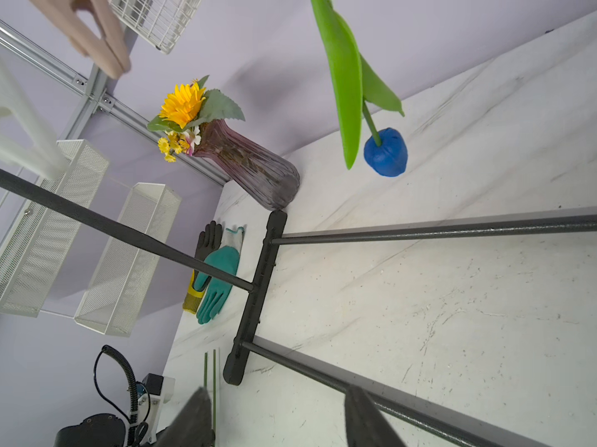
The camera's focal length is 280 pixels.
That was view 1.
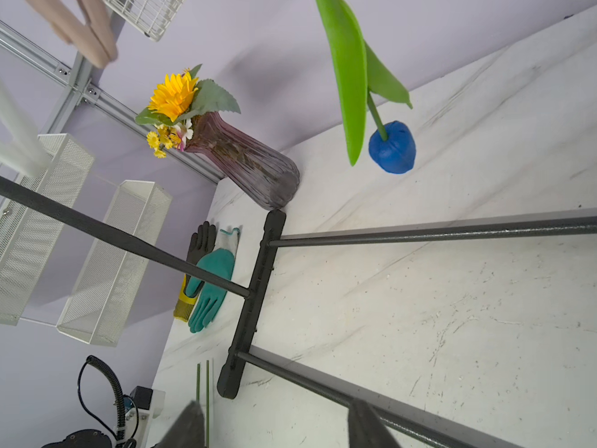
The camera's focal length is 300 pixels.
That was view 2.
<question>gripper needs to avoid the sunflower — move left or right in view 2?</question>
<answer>right</answer>
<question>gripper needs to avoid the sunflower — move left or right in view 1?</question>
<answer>right</answer>
